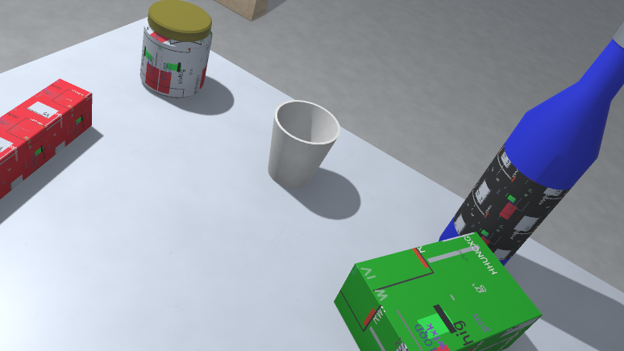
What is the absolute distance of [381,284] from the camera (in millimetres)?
462

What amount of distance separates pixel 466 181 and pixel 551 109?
131.9 centimetres

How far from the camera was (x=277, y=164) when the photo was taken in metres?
0.587

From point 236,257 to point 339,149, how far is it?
0.230 metres

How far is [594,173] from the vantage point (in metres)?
2.026

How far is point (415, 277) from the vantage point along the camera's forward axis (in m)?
0.479

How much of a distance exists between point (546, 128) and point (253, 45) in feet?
5.357

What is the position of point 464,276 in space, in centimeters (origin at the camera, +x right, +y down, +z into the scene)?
(14.5, 9.5, 49.7)

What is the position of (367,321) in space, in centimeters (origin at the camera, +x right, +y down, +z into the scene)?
(4.9, 12.9, 46.6)

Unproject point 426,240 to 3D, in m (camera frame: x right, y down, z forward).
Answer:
(0.132, 0.076, 0.610)

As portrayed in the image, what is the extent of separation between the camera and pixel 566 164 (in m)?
0.468

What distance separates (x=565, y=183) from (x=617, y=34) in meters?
0.138

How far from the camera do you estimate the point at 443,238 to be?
1.974ft

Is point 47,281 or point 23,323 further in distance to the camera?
point 47,281

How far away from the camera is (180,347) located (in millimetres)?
438

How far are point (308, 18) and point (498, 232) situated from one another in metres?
1.891

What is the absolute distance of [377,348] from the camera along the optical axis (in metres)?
0.458

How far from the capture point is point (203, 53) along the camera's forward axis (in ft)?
2.086

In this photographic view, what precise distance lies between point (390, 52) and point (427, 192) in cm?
169.0
